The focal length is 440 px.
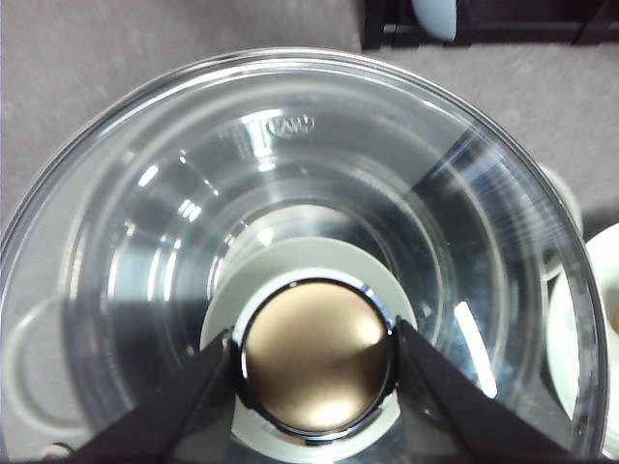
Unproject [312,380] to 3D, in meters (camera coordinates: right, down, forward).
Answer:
(-0.002, 0.036, 0.107)

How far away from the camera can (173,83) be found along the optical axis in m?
0.175

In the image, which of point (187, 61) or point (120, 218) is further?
point (187, 61)

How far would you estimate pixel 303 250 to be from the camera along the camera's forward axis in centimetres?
13.9

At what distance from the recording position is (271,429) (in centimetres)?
10.7

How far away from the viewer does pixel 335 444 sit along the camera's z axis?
13.1 cm

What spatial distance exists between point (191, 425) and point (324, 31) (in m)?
0.380

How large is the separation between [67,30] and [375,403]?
1.398ft

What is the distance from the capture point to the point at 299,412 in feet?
0.349

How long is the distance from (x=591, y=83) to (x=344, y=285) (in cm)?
39.3

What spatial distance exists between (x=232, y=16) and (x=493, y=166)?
0.990ft

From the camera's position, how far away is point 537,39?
39.0 cm

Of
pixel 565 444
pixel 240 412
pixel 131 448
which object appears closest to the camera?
pixel 131 448

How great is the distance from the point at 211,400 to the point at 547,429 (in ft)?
1.067

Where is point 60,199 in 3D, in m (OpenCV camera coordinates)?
(-0.102, -0.012, 0.173)

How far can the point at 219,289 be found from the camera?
14.8cm

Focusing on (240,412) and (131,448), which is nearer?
(131,448)

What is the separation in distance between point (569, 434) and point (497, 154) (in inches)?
4.63

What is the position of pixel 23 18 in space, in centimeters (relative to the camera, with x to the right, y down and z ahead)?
(-26.5, -18.9, 38.8)

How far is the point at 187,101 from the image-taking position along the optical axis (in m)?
0.181

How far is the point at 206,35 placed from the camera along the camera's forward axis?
0.388 meters

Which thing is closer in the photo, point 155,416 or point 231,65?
point 155,416

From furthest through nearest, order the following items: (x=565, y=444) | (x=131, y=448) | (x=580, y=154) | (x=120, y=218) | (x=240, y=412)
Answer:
1. (x=580, y=154)
2. (x=120, y=218)
3. (x=565, y=444)
4. (x=240, y=412)
5. (x=131, y=448)
